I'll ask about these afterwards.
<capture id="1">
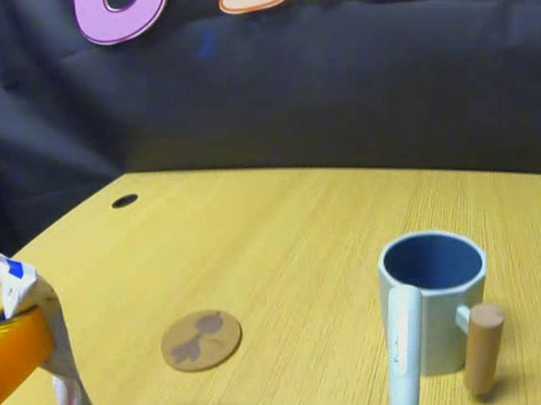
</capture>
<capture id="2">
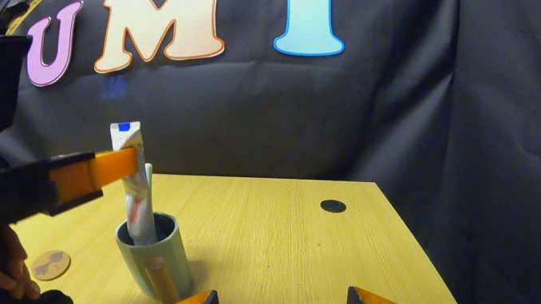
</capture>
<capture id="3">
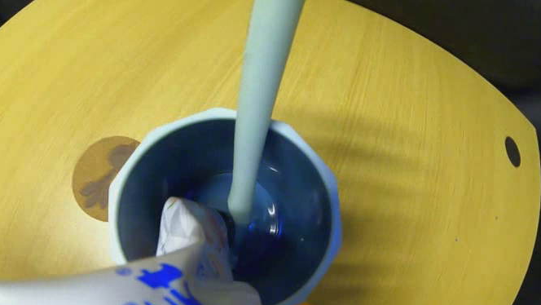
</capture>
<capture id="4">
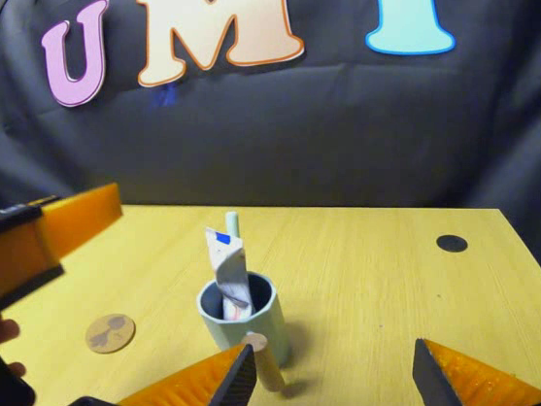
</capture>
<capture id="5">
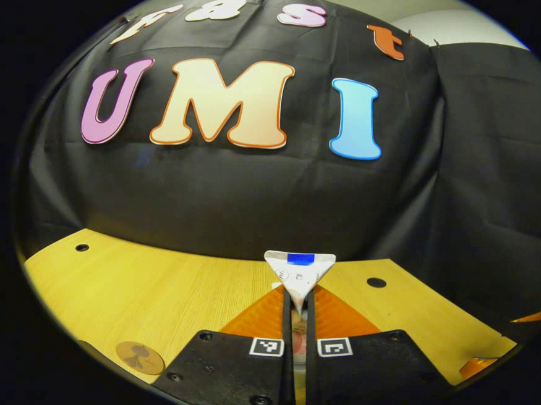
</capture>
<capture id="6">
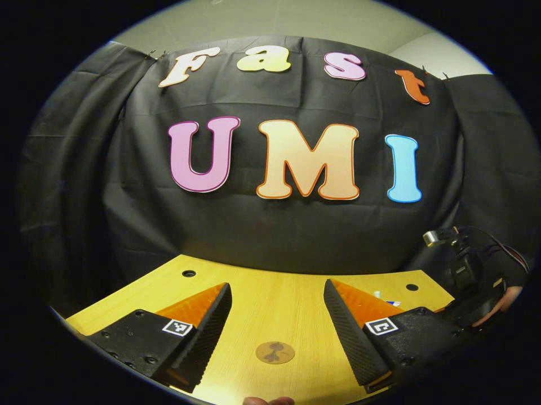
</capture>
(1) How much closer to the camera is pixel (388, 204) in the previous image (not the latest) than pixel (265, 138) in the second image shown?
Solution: 12.5cm
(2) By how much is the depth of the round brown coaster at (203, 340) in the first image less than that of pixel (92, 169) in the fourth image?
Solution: 34.5cm
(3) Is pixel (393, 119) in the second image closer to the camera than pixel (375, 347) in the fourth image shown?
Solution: Nope
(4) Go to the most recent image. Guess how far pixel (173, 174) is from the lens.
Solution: 60.3cm
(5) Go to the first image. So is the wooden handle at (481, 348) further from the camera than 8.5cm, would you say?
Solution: Yep
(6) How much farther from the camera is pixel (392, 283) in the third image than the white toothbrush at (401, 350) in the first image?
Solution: 6.1cm
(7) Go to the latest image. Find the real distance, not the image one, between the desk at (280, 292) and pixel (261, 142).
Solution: 54.8cm
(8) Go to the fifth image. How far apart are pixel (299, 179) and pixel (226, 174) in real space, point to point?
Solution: 17.8cm
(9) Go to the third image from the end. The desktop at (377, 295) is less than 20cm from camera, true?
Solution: Nope
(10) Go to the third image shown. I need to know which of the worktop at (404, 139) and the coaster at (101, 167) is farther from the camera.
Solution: The worktop
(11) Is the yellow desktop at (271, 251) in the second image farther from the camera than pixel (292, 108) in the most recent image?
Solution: Nope
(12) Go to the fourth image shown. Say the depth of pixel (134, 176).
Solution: 71.9cm
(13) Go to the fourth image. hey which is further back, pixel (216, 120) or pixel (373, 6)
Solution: Pixel (216, 120)
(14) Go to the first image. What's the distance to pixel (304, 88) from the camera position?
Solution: 62.8cm
